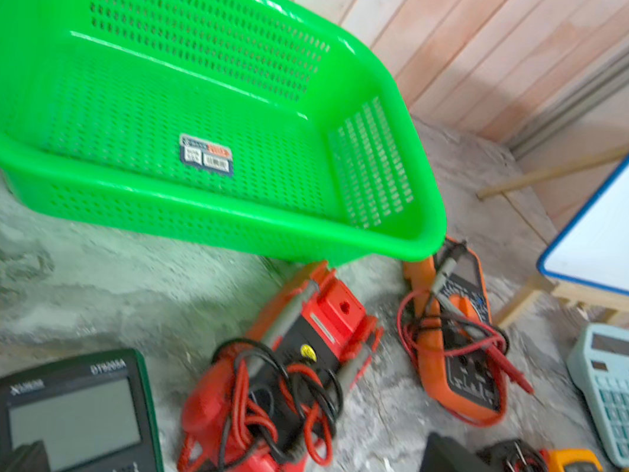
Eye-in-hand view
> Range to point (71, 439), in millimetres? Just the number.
188
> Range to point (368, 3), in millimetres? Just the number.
511
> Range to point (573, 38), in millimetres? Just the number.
672
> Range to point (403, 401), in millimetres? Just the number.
372
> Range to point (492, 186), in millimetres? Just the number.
651
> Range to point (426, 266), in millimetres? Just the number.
421
